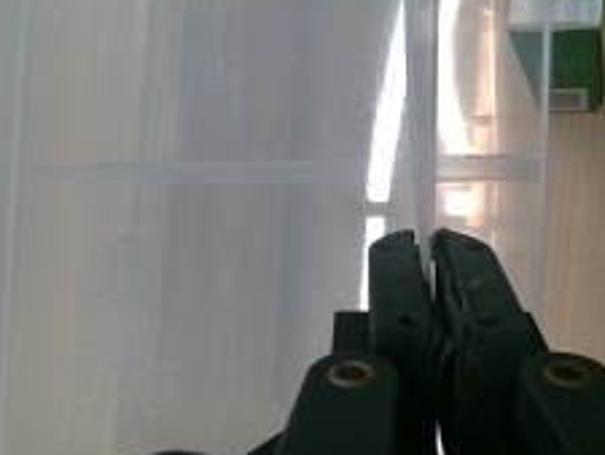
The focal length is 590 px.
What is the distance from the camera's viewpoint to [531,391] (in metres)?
0.067

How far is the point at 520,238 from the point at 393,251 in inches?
6.31

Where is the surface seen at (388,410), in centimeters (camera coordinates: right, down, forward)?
(1.0, 2.1, 6.6)

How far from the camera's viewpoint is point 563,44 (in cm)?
18.0

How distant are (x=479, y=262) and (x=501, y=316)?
0.020m

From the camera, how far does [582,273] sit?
246 millimetres

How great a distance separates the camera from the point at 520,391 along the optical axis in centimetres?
6.9

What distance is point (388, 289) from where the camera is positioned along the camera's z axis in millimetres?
94

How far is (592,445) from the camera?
57mm

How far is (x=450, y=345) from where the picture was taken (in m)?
0.086

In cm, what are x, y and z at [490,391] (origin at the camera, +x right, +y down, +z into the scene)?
(2.6, 2.3, 7.7)

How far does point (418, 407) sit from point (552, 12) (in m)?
0.139

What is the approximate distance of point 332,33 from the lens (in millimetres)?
220

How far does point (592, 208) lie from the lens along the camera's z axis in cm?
24.6

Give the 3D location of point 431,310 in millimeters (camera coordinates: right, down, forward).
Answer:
(20, 13, 89)

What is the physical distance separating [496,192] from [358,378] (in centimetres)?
20.6
